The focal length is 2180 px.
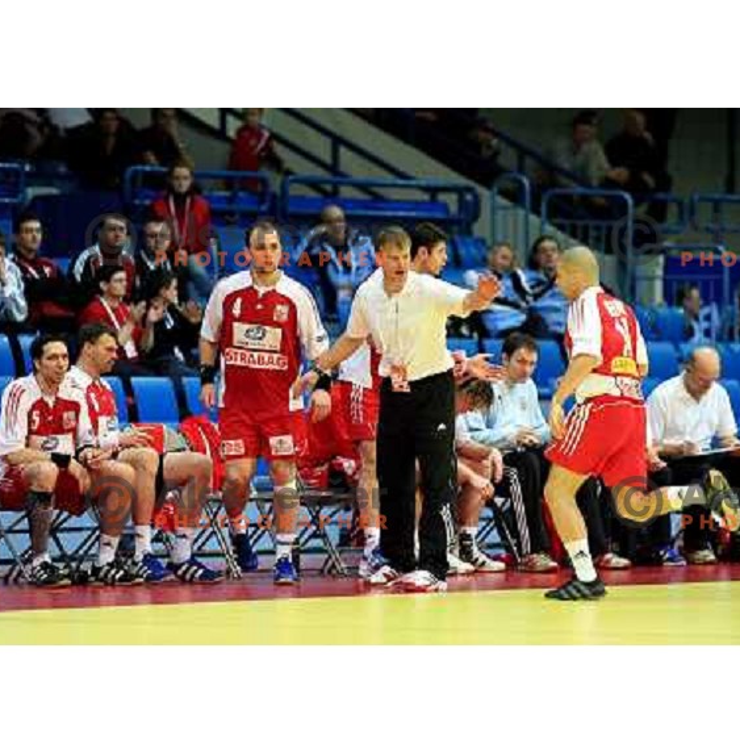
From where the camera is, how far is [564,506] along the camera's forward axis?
11741 millimetres

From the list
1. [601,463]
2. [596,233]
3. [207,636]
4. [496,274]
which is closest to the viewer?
[207,636]

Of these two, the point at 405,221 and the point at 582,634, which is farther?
the point at 405,221

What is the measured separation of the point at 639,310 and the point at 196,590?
7553mm

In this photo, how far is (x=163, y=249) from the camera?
15704mm

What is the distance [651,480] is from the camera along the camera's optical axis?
48.9ft

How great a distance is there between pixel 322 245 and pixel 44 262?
252 cm

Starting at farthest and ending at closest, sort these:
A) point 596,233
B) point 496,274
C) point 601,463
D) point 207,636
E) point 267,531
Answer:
point 596,233, point 496,274, point 267,531, point 601,463, point 207,636

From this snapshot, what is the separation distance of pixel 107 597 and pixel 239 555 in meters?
2.13

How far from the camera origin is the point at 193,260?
16.8 metres

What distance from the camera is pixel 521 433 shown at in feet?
46.6

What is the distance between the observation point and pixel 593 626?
10154 millimetres

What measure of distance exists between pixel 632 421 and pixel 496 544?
395 cm

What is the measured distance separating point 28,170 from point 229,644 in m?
9.58

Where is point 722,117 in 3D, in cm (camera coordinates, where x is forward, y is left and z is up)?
(2298, -372, 266)

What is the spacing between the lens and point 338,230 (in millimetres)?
16862

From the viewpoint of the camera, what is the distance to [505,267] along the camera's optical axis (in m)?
17.5

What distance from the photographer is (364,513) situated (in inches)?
518

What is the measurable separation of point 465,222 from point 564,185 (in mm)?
2382

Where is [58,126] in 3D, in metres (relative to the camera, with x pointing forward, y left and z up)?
(19.25, 2.76, 2.15)

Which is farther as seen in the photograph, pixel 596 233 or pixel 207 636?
pixel 596 233

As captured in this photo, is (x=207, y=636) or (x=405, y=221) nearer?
(x=207, y=636)

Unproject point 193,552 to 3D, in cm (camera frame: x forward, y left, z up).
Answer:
(1412, 114, -119)
